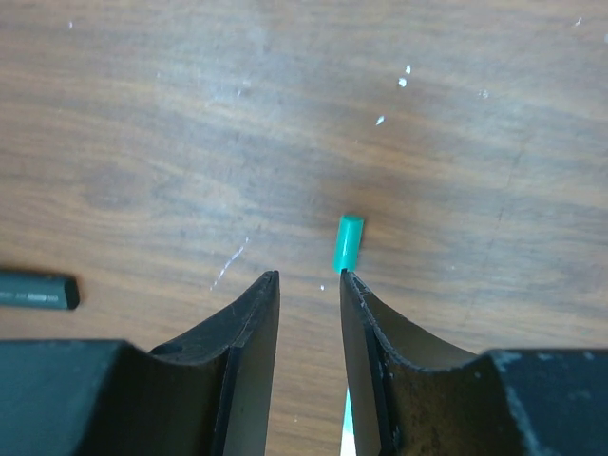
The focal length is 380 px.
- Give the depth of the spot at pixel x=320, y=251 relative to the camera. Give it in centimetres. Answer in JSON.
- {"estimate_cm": 21.2}
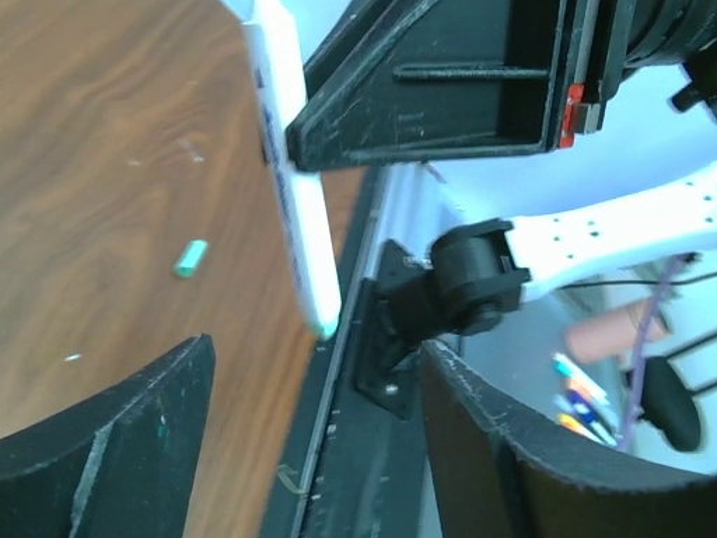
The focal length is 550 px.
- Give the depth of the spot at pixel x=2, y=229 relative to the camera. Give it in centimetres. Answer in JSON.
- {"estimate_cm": 32.4}
